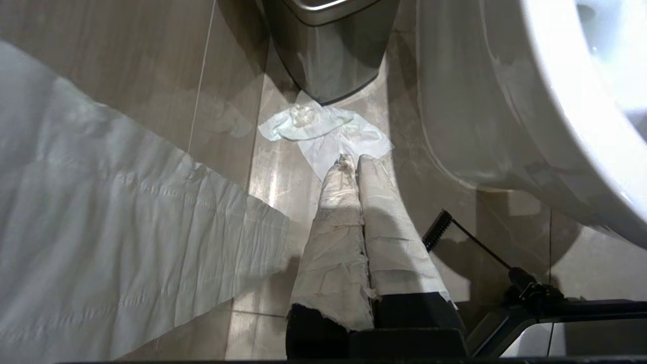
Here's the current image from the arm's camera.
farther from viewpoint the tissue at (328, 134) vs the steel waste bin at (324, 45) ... tissue
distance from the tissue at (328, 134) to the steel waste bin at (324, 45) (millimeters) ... 227
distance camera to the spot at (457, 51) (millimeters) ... 505
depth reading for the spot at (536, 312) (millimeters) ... 417
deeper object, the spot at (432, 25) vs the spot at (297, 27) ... spot at (432, 25)
